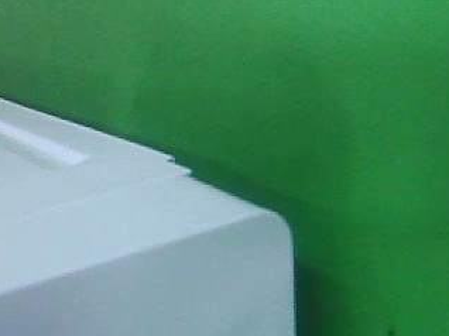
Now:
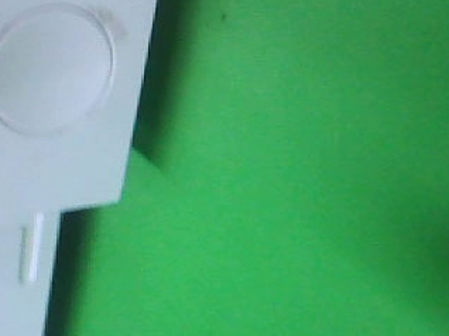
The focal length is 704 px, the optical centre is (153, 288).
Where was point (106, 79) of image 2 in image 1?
out of view
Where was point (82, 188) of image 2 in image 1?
out of view
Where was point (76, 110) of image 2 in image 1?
out of view
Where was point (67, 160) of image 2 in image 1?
out of view
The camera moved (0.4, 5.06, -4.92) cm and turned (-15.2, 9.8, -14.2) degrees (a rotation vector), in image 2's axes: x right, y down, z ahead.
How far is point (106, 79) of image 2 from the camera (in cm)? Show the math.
Same point in image 1: out of view, so can't triangulate
Estimated depth ≈ 18.2 cm
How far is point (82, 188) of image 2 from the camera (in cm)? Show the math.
Same point in image 1: out of view, so can't triangulate
Estimated depth ≈ 20.3 cm
